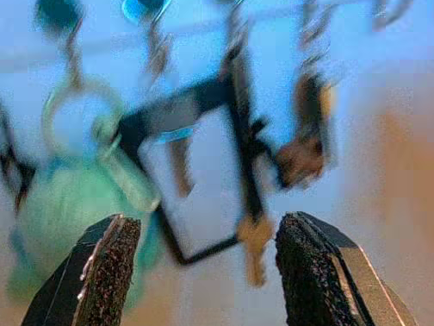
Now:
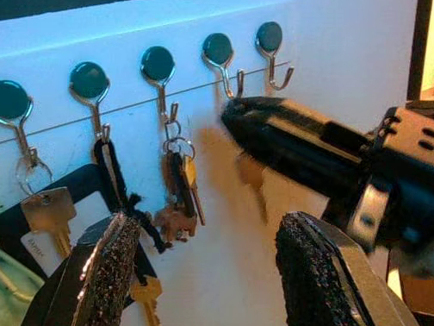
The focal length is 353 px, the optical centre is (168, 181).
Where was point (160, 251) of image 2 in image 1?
[280, 189]
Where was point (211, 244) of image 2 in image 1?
[337, 196]
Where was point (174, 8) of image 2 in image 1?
out of view
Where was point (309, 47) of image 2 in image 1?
out of view
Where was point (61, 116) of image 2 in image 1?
[196, 19]
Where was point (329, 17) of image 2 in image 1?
out of view
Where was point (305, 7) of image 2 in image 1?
out of view
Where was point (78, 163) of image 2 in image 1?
[206, 75]
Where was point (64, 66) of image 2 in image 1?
out of view
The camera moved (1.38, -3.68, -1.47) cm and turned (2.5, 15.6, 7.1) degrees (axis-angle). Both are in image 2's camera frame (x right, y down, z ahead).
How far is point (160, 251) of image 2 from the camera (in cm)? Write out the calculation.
Match in image 1: (280, 189)
Lens distortion: small
With the camera's turn undone = (280, 189) rotated by (-2.5, -15.6, -7.1) degrees = (182, 196)
Shift in y = 196 - 251 = -55 px
Pixels from centre = 196 - 181 = 15 px
Depth = (focal length × move down - pixels from centre × move ahead) / shift = (353 × (-3.68) - 15 × (-1.47)) / (-55) = (-1299.04 - (-22.05)) / (-55) = -1276.99 / (-55) = 23.2 cm
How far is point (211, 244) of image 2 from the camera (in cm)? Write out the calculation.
Match in image 1: (337, 196)
Lens distortion: small
With the camera's turn undone = (337, 196) rotated by (-2.5, -15.6, -7.1) degrees = (232, 196)
Shift in y = 196 - 244 = -48 px
Pixels from centre = 196 - 181 = 15 px
Depth = (focal length × move down - pixels from centre × move ahead) / shift = (353 × (-3.68) - 15 × (-1.47)) / (-48) = (-1299.04 - (-22.05)) / (-48) = -1276.99 / (-48) = 26.6 cm
